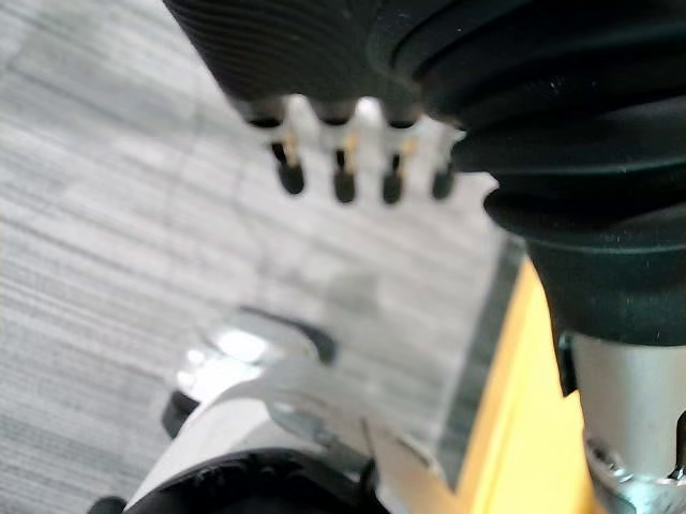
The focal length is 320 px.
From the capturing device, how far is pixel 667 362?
0.193 feet

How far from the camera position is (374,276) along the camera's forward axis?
626mm

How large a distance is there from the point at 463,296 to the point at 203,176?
1.803 ft

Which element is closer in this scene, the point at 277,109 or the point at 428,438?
the point at 277,109

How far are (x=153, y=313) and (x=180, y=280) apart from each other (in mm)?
67

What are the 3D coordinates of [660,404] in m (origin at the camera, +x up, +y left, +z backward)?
(-0.027, -0.060, -0.063)

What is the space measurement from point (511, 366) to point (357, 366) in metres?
0.26

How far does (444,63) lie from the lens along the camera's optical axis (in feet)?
0.19

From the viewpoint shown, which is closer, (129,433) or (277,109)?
(277,109)

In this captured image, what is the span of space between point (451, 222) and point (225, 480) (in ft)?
2.13

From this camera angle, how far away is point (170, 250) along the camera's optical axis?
555 millimetres

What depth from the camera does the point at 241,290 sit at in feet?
1.87

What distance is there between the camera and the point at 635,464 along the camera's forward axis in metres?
0.08

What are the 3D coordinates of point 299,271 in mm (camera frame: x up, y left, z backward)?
(-11, 101, -598)

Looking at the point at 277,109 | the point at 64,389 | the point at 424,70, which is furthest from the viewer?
the point at 64,389

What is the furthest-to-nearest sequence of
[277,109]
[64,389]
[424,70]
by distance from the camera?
[64,389] > [277,109] > [424,70]

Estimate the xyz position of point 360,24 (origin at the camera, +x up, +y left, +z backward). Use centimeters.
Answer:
(4.5, -0.1, -6.1)

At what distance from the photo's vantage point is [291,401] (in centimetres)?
14.2

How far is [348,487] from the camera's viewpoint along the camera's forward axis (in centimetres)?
10.3

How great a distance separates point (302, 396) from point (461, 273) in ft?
1.90

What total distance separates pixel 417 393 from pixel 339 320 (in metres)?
0.20

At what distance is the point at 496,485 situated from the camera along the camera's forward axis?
0.41 m
